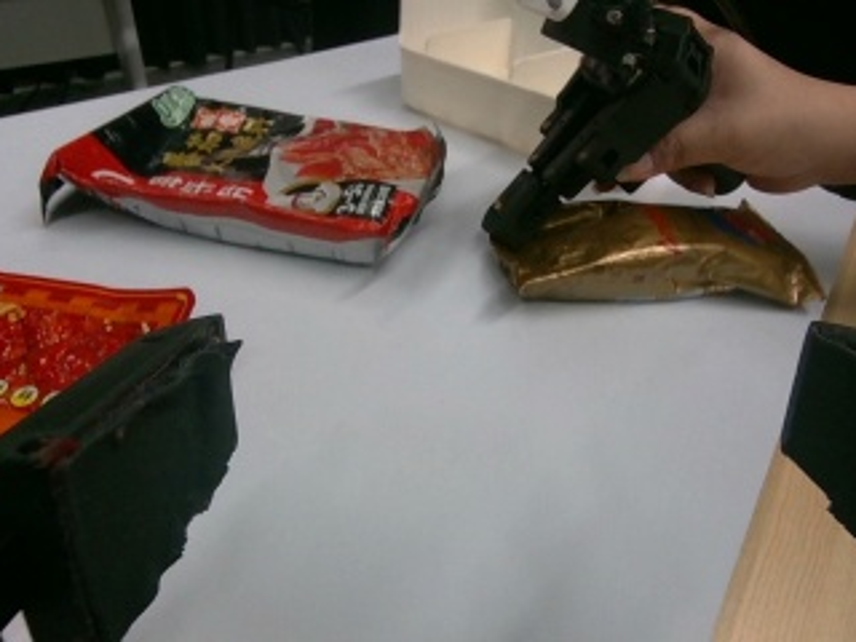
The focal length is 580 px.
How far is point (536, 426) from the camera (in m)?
0.237
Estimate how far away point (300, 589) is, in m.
0.175
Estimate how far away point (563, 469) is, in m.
0.223
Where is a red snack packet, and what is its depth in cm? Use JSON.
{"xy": [244, 175], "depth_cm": 32.5}
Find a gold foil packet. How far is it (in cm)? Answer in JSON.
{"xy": [619, 250], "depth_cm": 29.7}
